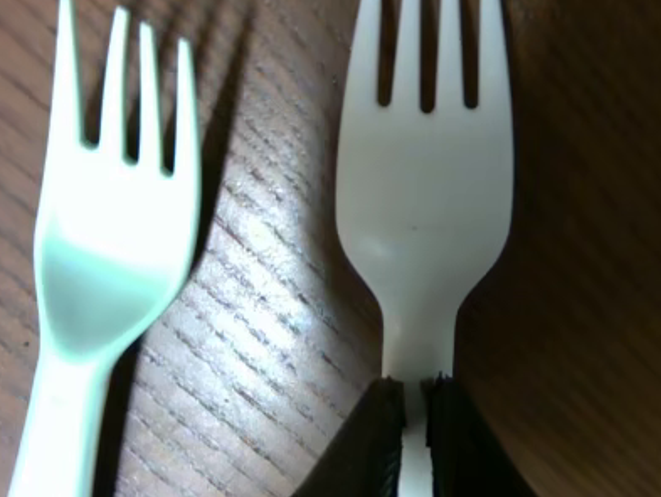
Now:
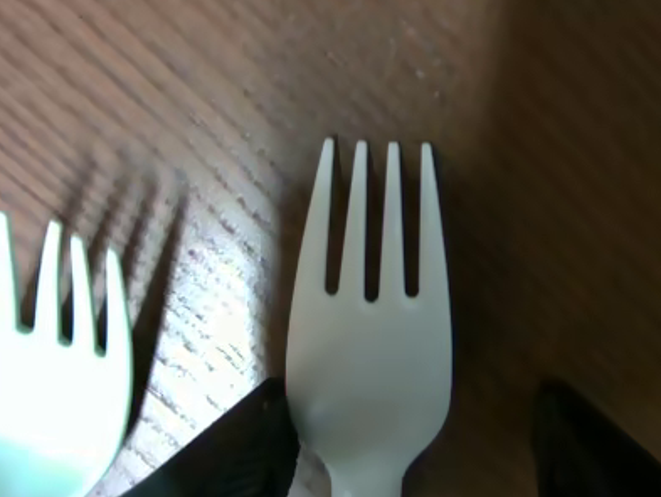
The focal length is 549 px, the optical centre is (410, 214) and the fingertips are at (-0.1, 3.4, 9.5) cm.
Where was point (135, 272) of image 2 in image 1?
[201, 90]
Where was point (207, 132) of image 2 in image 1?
out of view
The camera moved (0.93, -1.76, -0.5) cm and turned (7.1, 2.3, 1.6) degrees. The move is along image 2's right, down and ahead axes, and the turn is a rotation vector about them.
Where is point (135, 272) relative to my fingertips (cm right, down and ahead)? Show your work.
Same point in image 1: (201, 90)
Lens distortion: small
With the camera's turn undone = (201, 90) rotated by (-7.1, -2.3, -1.6) degrees = (177, 165)
Shift in y = 165 - 272 = -107 px
Pixels from centre = 165 - 214 = -49 px
Depth = (focal length * move down - pixels from centre * move ahead) / shift = (549 * (-1.76) - (-49) * (-0.5)) / (-107) = (-966.24 - 24.5) / (-107) = -990.74 / (-107) = 9.3 cm
Right of the camera = (x - centre x) * depth / focal length = (135 - 410) * 9.3 / 549 = -4.7 cm
Down from the camera = (y - centre y) * depth / focal length = (272 - 214) * 9.3 / 549 = 1.0 cm
Offset = (right, down, depth) - fingertips = (-4.7, 1.0, 9.3) - (-0.1, 3.4, 9.5) = (-4.6, -2.4, -0.2) cm
Between the fingers? no
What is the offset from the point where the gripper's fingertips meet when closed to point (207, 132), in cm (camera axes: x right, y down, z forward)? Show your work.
Same point in image 1: out of view, so can't triangulate
Depth by eye: about 8.8 cm
Right of the camera = (x - centre x) * depth / focal length = (207 - 410) * 8.8 / 549 = -3.3 cm
Down from the camera = (y - centre y) * depth / focal length = (132 - 214) * 8.8 / 549 = -1.3 cm
Offset = (right, down, depth) - fingertips = (-3.3, -1.3, 8.8) - (-0.1, 3.4, 9.5) = (-3.2, -4.7, -0.7) cm
Between the fingers? no
